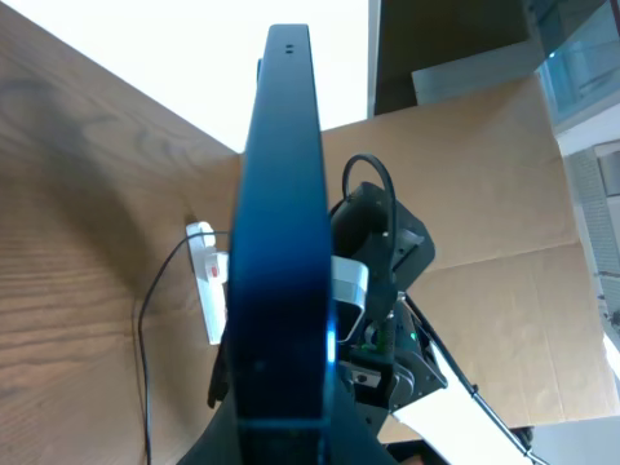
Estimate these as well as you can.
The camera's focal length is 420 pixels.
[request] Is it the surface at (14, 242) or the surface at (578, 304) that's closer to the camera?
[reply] The surface at (14, 242).
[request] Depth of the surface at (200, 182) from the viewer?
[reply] ~31.9 inches.
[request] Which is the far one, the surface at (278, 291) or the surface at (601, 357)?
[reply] The surface at (601, 357).
